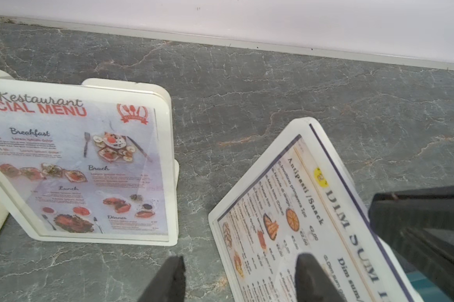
Input: Please indicate whether the gripper jaws are to the right or left of the Dim Sum menu located at (335, 215) in the image.
A: left
B: right
Output: A
Input: Would 4 cm of travel straight ahead put the fingertips short of the Dim Sum menu located at (335, 215)?
A: Yes
B: No
Output: A
